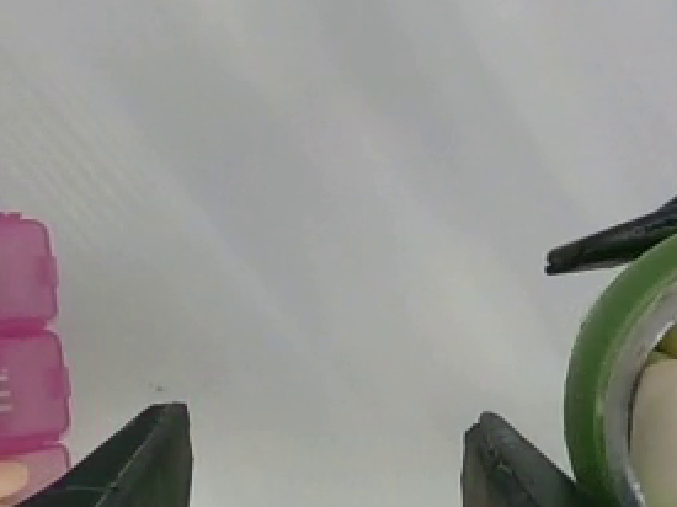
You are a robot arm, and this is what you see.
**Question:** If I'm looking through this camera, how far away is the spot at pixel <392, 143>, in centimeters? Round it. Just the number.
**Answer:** 39

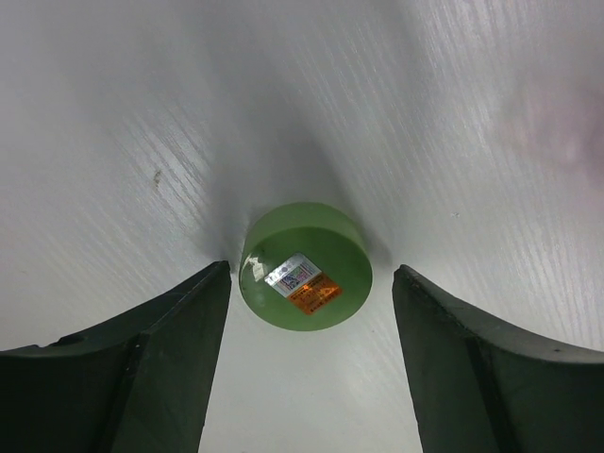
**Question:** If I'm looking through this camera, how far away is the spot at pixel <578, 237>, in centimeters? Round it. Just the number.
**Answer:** 15

